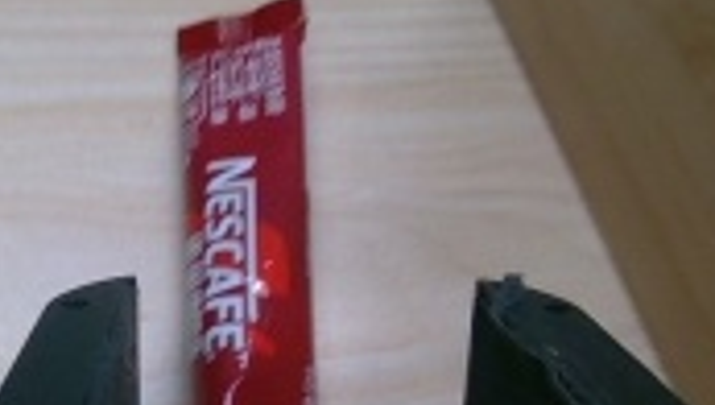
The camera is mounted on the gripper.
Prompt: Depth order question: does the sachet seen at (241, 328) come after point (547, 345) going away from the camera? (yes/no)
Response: yes

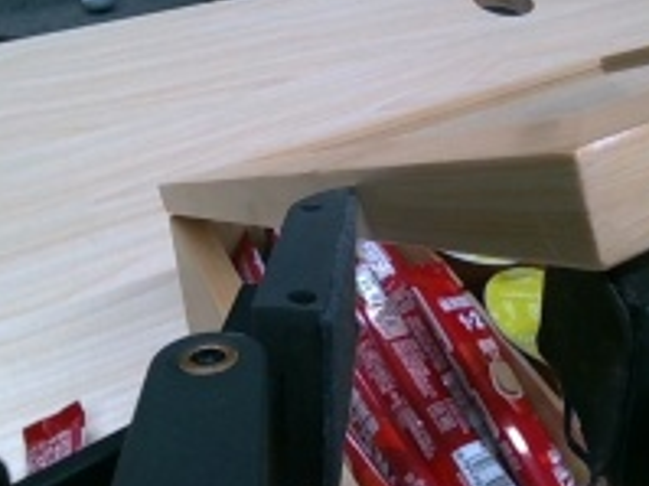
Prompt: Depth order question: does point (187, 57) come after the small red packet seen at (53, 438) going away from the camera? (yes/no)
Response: yes

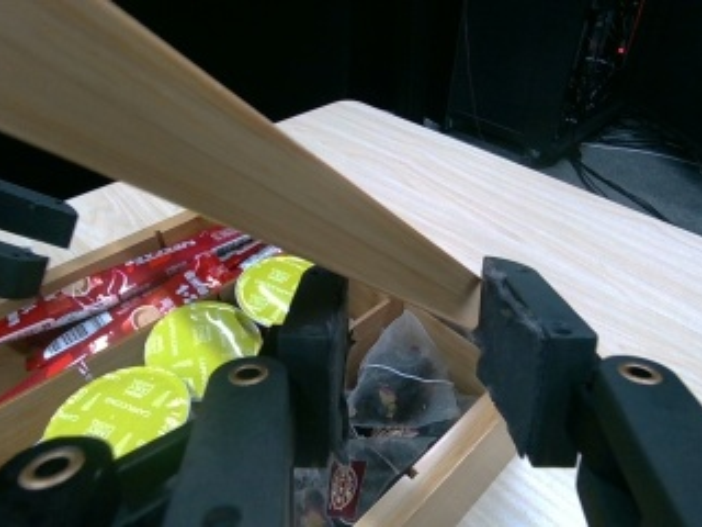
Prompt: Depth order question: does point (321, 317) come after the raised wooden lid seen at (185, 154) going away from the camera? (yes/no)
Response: yes

